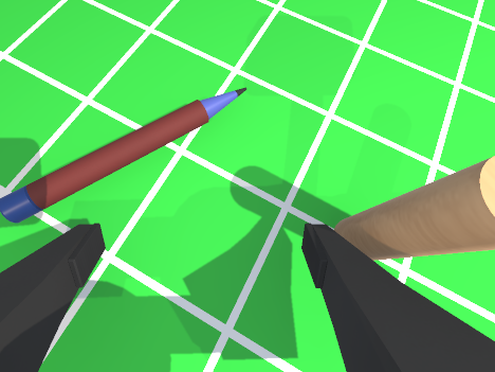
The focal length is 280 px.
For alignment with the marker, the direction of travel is left.
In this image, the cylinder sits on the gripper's right.
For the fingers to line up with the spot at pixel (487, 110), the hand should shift 6 in right.
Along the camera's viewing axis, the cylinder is 3 in out.
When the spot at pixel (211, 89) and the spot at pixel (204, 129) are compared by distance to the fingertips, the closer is the spot at pixel (204, 129).
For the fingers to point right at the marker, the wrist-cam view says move up.
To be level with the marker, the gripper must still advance 1 in.
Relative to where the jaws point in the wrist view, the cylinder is 1 in up.
